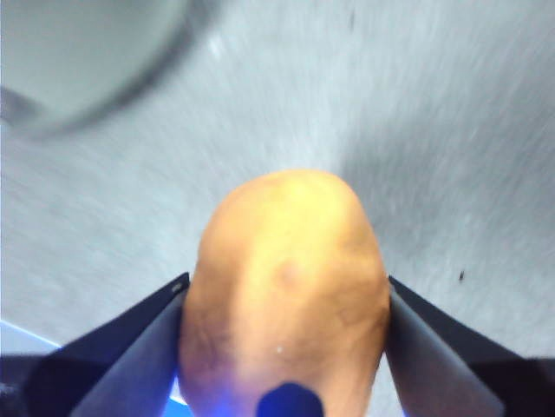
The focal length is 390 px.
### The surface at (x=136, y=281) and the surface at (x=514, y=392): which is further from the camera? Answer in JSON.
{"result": "surface at (x=136, y=281)"}

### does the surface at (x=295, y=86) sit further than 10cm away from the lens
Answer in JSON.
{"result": true}

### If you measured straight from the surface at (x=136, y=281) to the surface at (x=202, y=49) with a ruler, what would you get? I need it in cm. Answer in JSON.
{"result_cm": 15.8}

